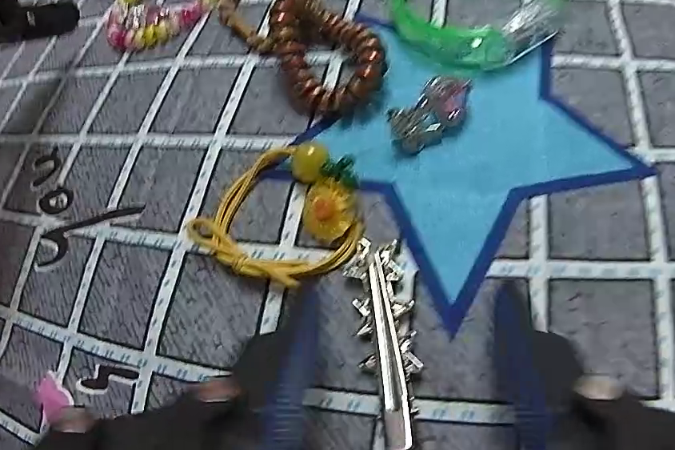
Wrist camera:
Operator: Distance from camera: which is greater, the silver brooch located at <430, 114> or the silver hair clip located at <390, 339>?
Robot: silver brooch
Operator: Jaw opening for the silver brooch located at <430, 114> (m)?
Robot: 0.017
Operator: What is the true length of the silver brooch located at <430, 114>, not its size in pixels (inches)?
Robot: 1.2
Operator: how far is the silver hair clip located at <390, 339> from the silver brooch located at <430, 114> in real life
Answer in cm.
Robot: 7.5
